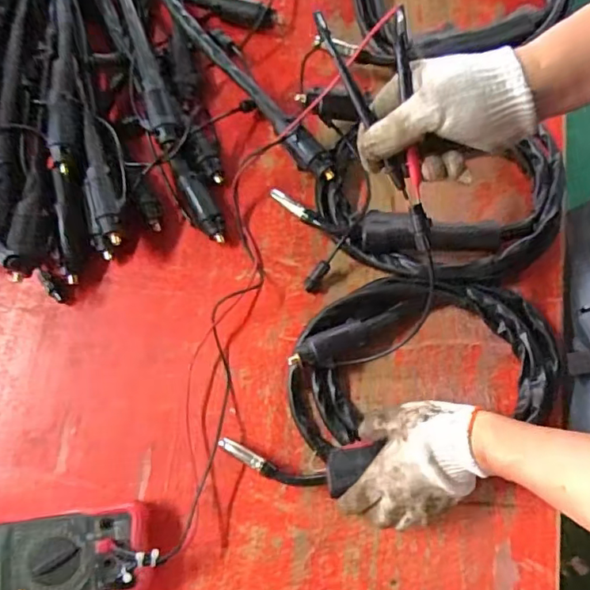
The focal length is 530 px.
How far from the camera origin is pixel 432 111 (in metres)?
0.407

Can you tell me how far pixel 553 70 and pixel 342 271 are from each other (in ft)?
1.012

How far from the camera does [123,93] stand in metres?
0.690

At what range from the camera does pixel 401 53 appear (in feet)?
1.417

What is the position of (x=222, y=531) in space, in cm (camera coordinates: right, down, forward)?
(-7.7, 25.7, 56.0)

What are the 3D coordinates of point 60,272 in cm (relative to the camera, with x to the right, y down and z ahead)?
(-26.3, -2.2, 63.5)

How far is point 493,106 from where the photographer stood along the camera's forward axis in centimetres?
40.0

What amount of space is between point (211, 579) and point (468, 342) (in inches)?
15.20

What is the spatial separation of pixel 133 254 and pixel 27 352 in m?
0.163

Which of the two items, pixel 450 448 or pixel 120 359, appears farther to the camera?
pixel 120 359

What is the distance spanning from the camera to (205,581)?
0.544 metres

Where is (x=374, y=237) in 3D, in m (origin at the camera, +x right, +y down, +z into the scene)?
(0.091, -0.063, 0.603)

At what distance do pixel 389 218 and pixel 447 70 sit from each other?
0.211m

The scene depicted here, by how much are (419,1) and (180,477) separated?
0.674 meters

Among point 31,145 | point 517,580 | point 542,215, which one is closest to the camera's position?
point 517,580

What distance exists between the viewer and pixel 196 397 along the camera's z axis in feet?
1.976

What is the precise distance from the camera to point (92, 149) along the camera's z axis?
624mm

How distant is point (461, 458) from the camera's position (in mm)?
463

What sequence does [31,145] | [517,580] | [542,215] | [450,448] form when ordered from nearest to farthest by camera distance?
[450,448], [517,580], [542,215], [31,145]

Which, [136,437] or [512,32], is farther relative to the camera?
[512,32]

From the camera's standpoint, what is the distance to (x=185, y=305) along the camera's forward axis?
0.637m

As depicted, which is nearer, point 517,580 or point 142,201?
point 517,580

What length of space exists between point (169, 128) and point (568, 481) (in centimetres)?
54.3
